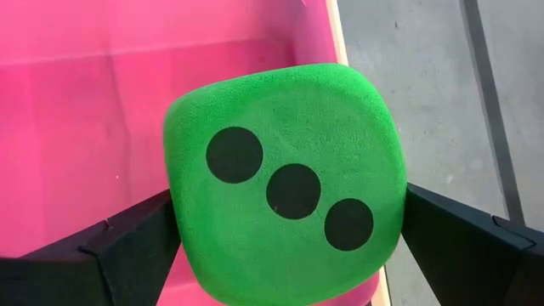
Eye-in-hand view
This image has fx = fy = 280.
> Swinging the camera right or left would put the pink tray near [103, 59] closer to the centre of view. Which is it?
left
> If a hook dragged the pink tray near [103, 59] horizontally until it lined up with the picture's centre, would it move left or right?
right
